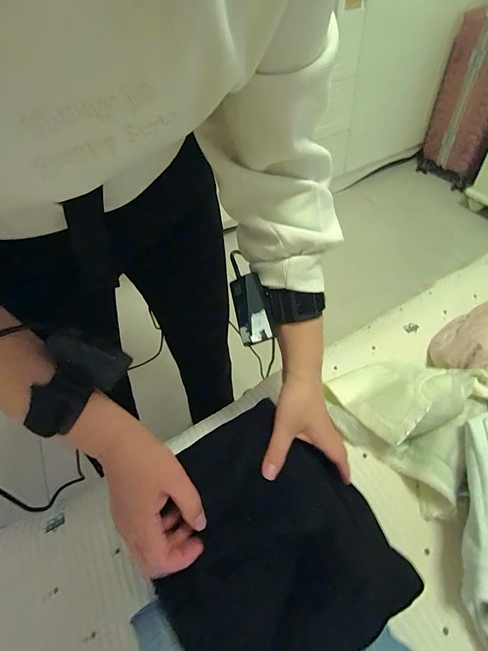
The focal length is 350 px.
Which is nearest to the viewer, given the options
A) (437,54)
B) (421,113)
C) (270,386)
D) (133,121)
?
(133,121)

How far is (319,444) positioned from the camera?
384 mm

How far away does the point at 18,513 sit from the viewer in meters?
0.477

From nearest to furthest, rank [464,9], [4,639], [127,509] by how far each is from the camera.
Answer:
1. [127,509]
2. [4,639]
3. [464,9]

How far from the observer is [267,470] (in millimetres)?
368

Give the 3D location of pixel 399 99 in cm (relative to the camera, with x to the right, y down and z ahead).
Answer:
(69.3, -100.9, 149.6)

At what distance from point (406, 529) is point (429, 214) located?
154.6 centimetres

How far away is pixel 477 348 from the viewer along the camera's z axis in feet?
1.475

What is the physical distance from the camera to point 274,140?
0.271 metres

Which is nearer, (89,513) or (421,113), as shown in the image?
(89,513)

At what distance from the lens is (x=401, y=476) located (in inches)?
17.80

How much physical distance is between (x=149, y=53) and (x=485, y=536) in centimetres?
47.3

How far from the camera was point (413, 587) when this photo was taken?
0.351 metres

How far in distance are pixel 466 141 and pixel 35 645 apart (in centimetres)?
182.0

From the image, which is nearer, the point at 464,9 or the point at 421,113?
the point at 464,9

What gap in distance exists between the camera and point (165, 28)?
0.166 metres

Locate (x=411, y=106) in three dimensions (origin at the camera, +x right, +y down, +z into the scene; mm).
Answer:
(739, -964, 1478)

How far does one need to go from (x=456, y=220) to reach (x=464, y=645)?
59.80 inches

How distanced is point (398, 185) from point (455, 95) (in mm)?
448

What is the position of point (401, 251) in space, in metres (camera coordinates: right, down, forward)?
(0.778, -0.366, 1.691)

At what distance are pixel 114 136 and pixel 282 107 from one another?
12.5 cm

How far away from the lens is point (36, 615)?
16.05 inches

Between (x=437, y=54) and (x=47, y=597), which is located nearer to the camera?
(x=47, y=597)
